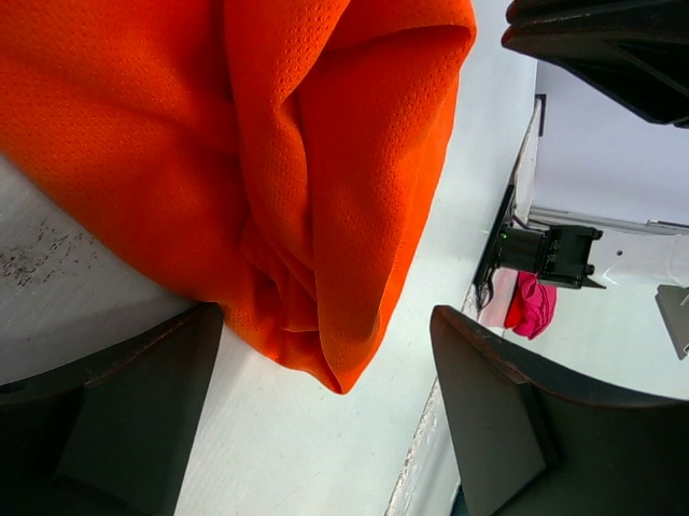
Tell me the sideways offset of the orange cloth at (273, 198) relative to the end effector.
Left by 0.5 inches
Camera distance of the orange cloth?
[a] 14.5 inches [b] 4.3 inches [c] 9.7 inches [d] 6.5 inches
b
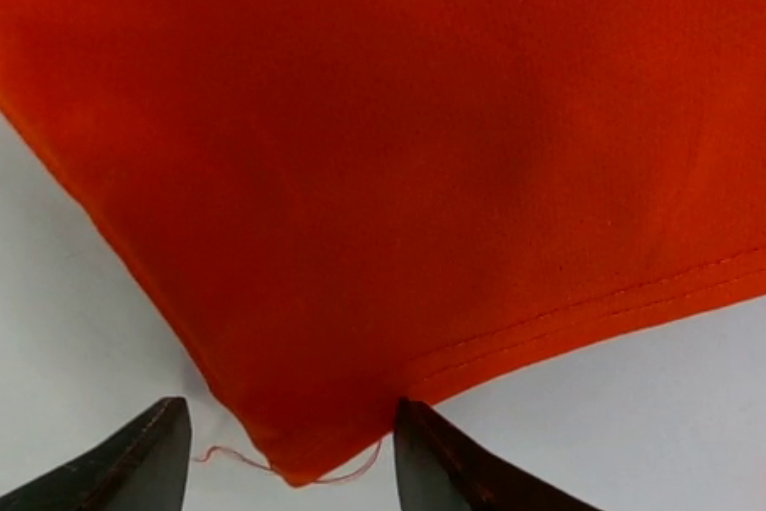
Tell me the sideways offset of the orange cloth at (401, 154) relative to the end effector.
Right by 0.7 inches
Camera distance of the orange cloth?
[a] 9.1 inches [b] 4.3 inches
b
